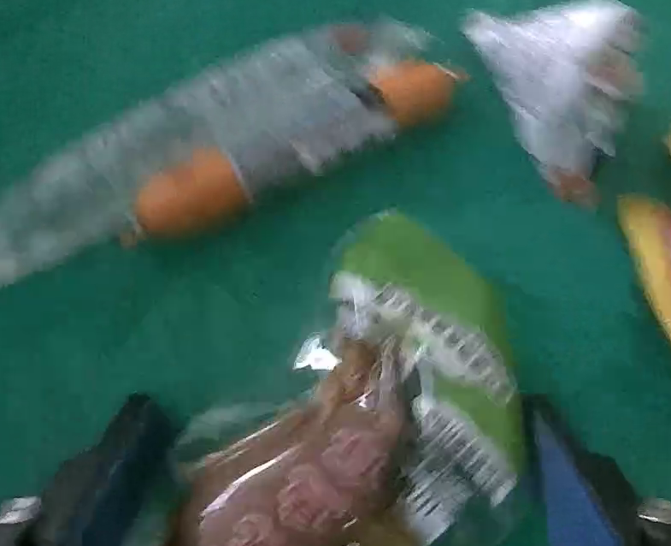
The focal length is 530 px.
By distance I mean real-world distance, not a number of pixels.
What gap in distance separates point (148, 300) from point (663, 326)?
13.5 centimetres

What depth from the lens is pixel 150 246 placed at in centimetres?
13.0

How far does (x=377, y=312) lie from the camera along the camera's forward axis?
9.8cm

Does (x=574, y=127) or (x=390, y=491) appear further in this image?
(x=574, y=127)

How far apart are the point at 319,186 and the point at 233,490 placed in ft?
0.26

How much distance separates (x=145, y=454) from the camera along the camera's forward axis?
0.319ft

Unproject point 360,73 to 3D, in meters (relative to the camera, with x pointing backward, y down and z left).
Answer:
(-0.128, -0.051, -0.006)

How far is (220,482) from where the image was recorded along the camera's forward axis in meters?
0.09

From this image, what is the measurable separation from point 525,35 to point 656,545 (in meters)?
0.12

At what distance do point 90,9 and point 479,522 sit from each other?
0.20 meters

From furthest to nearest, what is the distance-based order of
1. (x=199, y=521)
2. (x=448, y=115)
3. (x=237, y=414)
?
(x=448, y=115)
(x=237, y=414)
(x=199, y=521)

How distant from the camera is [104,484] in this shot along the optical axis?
7.9 centimetres

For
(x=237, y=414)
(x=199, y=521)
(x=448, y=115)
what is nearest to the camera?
(x=199, y=521)

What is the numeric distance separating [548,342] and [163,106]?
0.367ft

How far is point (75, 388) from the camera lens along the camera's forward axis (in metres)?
0.12

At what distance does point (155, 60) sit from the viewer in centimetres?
15.1

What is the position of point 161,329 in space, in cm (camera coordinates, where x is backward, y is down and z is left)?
(-12.3, 1.4, 4.2)

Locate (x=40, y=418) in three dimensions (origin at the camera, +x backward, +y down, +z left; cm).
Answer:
(-11.6, 3.7, 7.5)

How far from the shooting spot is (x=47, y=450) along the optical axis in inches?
4.45

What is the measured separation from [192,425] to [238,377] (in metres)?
0.02

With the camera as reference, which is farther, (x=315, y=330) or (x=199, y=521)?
(x=315, y=330)

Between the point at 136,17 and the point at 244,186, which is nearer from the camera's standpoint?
the point at 244,186

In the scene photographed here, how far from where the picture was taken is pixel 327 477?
0.08 meters
